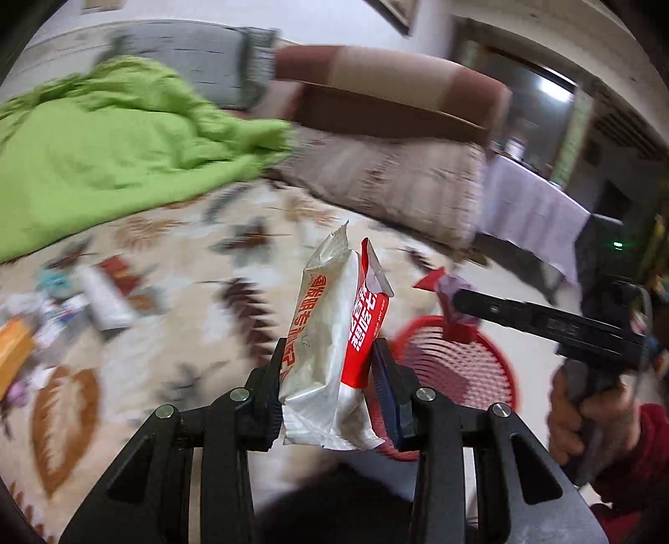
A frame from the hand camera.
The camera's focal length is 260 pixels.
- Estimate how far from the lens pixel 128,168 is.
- Approx. 43.3 cm
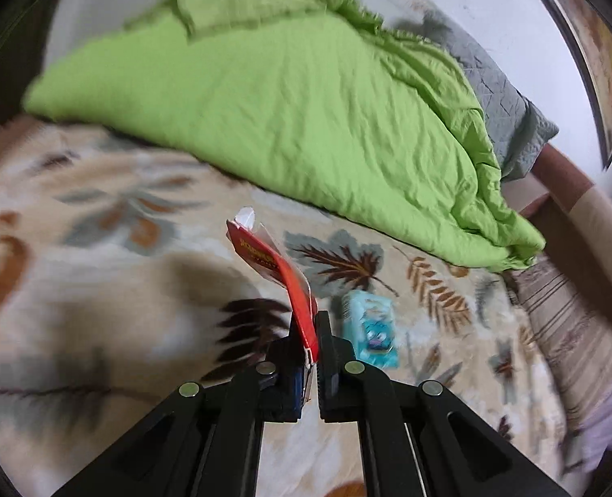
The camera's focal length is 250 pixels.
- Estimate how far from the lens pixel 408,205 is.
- Approx. 42.0 cm
